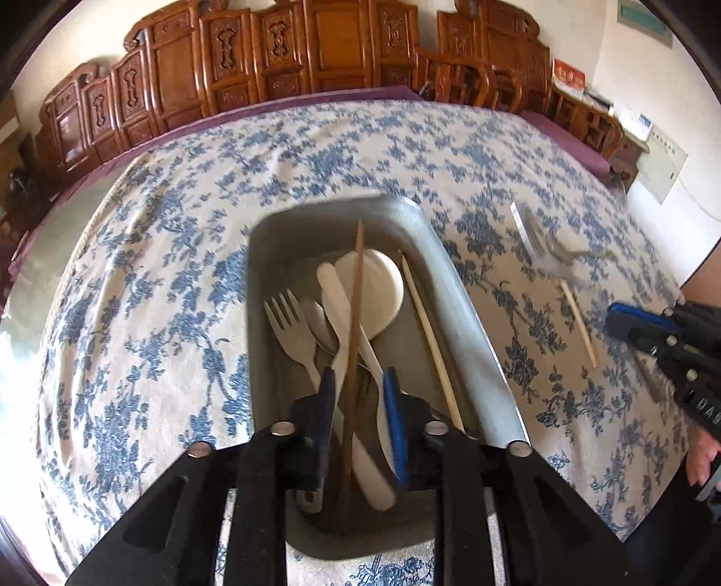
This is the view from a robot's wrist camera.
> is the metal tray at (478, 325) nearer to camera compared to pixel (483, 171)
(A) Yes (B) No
A
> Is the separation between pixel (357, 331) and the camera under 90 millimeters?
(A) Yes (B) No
B
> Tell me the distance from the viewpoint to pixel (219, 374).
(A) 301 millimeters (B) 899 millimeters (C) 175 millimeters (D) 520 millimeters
C
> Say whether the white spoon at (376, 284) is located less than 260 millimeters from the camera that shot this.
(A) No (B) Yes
B
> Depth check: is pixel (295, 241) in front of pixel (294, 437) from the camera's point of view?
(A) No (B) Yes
A
